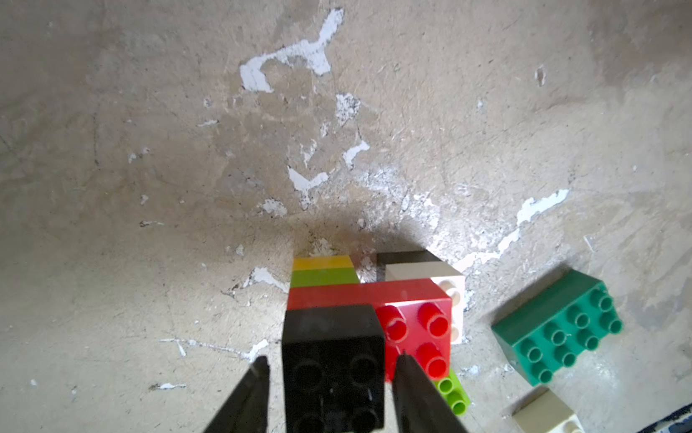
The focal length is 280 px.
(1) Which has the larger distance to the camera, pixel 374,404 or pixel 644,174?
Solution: pixel 644,174
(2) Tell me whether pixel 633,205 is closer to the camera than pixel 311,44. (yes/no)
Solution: no
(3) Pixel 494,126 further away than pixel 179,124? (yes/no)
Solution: yes
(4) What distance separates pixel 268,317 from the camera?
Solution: approx. 16 cm
